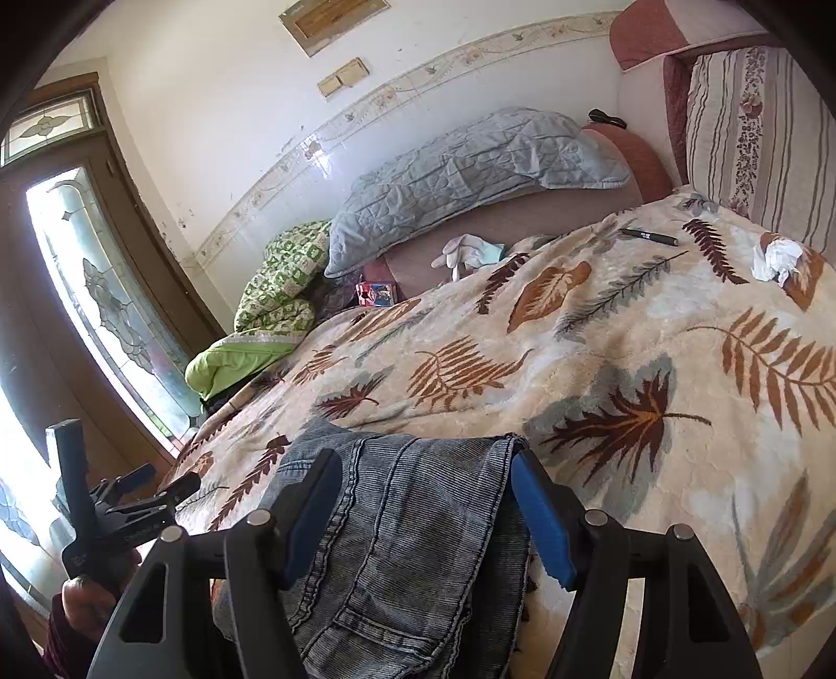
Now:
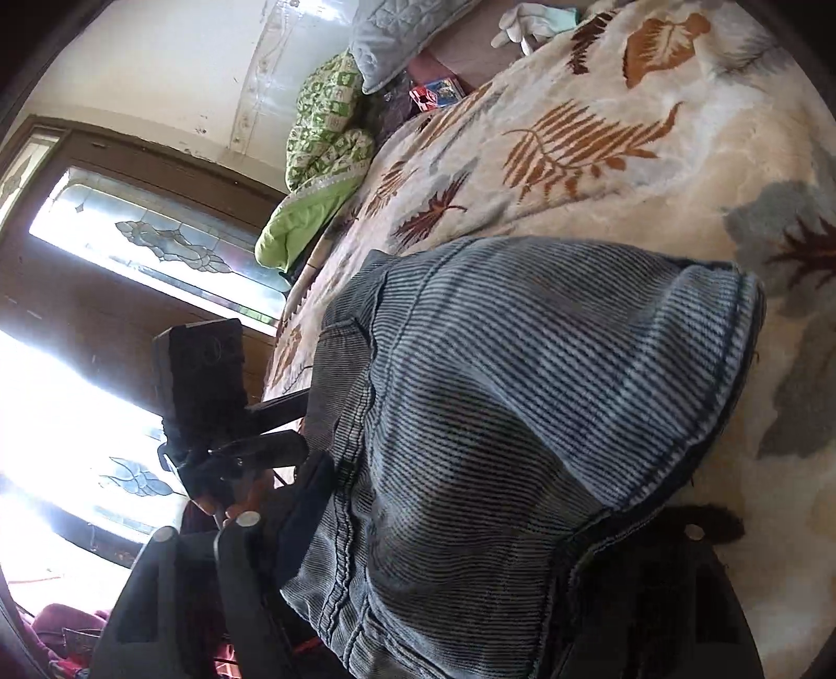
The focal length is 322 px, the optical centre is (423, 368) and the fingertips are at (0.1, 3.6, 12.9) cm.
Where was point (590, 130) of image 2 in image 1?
[472, 363]
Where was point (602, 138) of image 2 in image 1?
[477, 371]
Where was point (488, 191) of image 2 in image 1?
[396, 394]
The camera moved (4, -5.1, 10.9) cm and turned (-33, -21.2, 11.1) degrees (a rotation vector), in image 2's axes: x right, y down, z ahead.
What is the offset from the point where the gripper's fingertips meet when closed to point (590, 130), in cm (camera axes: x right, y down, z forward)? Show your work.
Same point in image 1: (472, 363)
Lens distortion: too large to triangulate
Estimated depth ≈ 16.1 cm
Right of the camera ≈ 12.1 cm
Down from the camera ≈ -17.3 cm
From the fingertips = (right, down, depth) - fingertips = (12.1, -17.3, 16.1) - (0.1, 3.6, 12.9) = (12.0, -20.9, 3.2) cm
Between the fingers? no
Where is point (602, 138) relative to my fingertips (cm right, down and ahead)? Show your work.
Same point in image 1: (477, 371)
Lens distortion: too large to triangulate
Estimated depth ≈ 15.0 cm
Right of the camera ≈ 12.1 cm
Down from the camera ≈ -15.6 cm
From the fingertips = (right, down, depth) - fingertips = (12.1, -15.6, 15.0) - (0.1, 3.6, 12.9) = (12.0, -19.2, 2.1) cm
Between the fingers? no
